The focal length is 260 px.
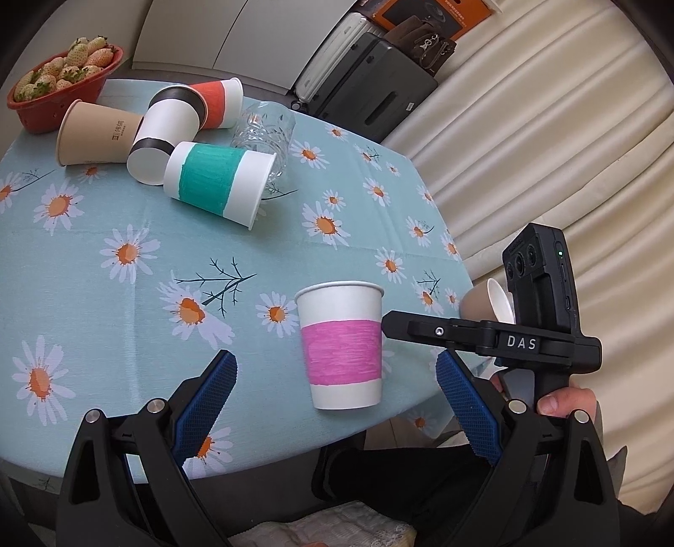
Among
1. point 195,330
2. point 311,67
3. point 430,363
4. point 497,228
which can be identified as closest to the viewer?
point 195,330

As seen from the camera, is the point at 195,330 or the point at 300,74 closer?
the point at 195,330

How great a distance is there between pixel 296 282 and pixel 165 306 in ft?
0.411

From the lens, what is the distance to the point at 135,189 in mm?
183

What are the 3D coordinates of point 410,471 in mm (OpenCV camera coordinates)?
(111, 293, 312)

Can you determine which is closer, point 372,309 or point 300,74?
point 372,309

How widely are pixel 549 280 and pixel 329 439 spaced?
21.5cm

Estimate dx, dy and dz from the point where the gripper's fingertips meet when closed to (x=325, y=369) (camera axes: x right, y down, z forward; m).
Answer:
(-0.009, 0.027, 0.047)

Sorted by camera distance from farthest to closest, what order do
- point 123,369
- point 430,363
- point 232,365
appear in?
point 430,363
point 123,369
point 232,365

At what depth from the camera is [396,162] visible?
1.776ft

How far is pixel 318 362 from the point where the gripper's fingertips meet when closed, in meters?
0.057

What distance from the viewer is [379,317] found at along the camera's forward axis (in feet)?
0.643

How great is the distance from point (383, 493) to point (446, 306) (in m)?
0.329

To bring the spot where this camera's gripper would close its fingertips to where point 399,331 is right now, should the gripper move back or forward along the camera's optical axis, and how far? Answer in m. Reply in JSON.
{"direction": "forward", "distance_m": 0.038}

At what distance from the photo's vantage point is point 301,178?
0.326 metres

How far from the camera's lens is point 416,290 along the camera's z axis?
35.9 cm

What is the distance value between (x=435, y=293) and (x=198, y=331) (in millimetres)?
332

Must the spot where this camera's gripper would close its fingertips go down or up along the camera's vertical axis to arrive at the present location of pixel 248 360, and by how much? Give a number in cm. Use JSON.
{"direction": "down", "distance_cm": 2.8}

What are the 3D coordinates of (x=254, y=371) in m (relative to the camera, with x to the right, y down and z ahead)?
(-0.066, 0.071, 0.189)

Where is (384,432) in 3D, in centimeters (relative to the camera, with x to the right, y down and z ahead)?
(14.4, 47.3, 71.3)

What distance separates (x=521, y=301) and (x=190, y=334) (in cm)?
26.9

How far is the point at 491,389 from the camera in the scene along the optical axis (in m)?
0.079

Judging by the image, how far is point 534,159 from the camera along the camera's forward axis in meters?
0.680

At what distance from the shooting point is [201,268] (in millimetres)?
200

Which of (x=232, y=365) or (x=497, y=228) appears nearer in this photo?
(x=232, y=365)

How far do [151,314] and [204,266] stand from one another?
63mm

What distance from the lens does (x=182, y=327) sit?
0.557ft
